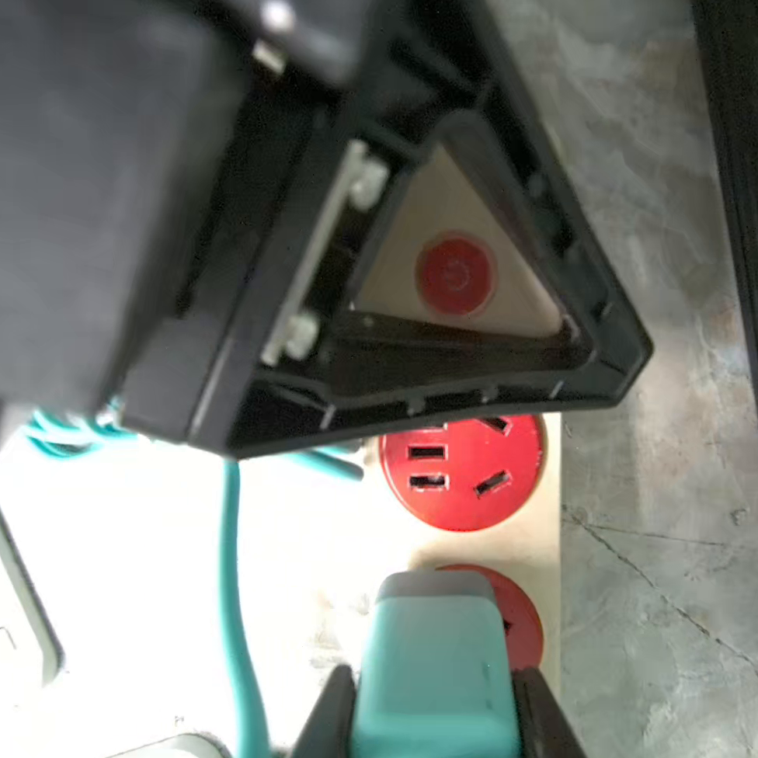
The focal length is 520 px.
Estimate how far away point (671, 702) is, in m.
0.16
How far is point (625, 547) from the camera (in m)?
0.15
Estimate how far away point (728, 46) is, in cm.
10.8
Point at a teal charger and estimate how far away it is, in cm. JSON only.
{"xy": [434, 738], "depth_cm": 7.3}
